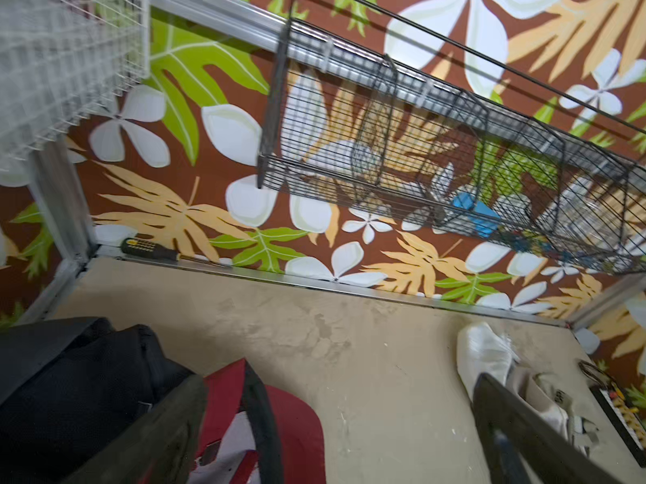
The range from the camera to point (542, 140) is thirty-six centimetres.
Between point (41, 229) and point (230, 76), the greater distance from the camera belongs to point (41, 229).
Seen from the camera, of point (628, 40) and point (502, 181) the further one is point (502, 181).
Relative to point (184, 426), point (571, 419) is further back by twenty-nine centimetres.
The Euclidean distance from point (230, 76) to point (41, 229) measures thirty-seven centimetres.
